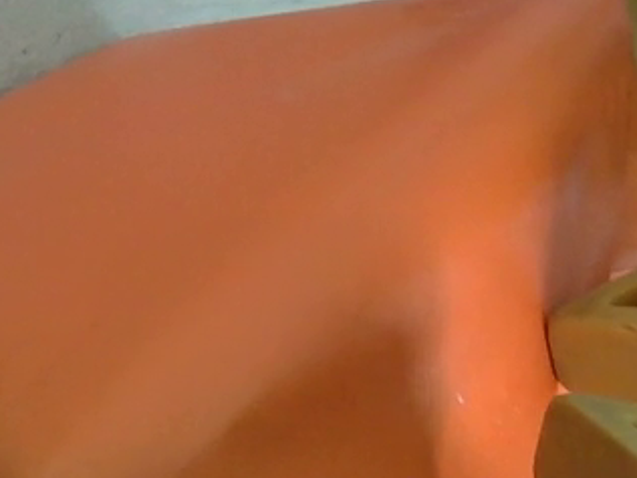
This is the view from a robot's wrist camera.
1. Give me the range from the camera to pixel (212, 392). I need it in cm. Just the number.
8.5
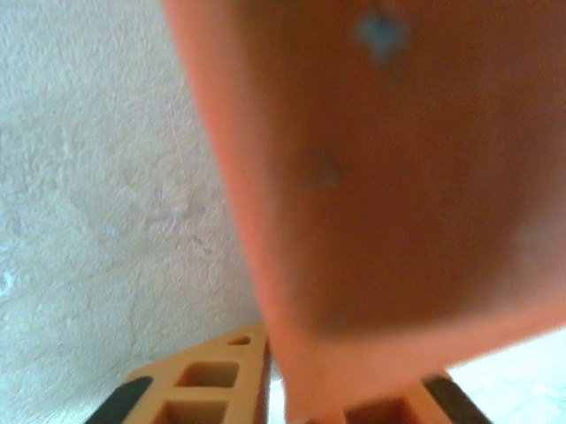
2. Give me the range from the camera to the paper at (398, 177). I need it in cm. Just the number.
8.7
